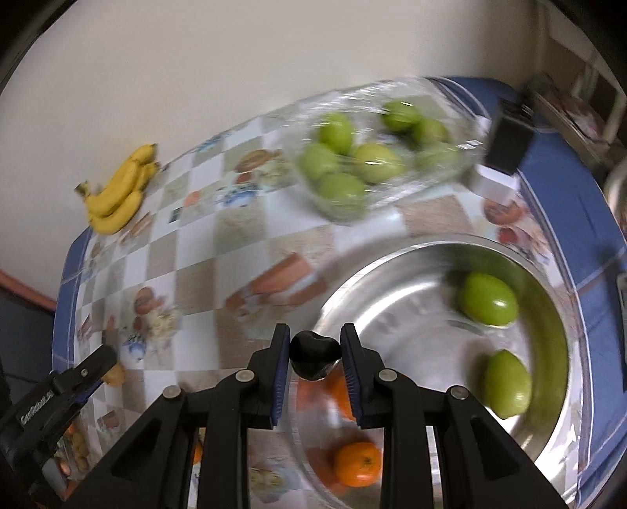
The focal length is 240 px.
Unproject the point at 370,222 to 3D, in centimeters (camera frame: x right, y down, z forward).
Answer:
(5.4, -4.4, 21.9)

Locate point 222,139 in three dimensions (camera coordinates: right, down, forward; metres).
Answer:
(-0.151, -0.219, 0.343)

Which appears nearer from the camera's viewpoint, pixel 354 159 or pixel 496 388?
pixel 496 388

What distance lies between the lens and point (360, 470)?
120 millimetres

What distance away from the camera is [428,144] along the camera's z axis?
0.187 meters

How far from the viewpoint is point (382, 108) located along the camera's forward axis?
0.222 meters

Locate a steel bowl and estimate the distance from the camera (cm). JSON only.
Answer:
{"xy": [392, 274], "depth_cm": 17.6}

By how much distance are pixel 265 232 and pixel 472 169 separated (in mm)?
227

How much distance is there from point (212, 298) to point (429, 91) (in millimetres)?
414

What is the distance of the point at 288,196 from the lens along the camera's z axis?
0.841ft

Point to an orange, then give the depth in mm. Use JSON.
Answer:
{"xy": [359, 464], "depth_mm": 123}

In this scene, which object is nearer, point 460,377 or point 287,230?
point 460,377

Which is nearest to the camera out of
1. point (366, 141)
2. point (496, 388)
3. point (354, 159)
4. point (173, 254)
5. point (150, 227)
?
point (496, 388)

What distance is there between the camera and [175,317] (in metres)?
0.244

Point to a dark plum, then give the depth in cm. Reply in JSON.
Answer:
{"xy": [314, 350], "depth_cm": 11.5}

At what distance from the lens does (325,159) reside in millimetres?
217

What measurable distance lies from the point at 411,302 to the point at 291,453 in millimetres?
166

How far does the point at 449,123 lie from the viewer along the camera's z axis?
0.659ft

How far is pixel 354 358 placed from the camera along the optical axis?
0.303 feet

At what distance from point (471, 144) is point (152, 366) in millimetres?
428

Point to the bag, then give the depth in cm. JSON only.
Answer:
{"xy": [376, 156], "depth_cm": 19.9}
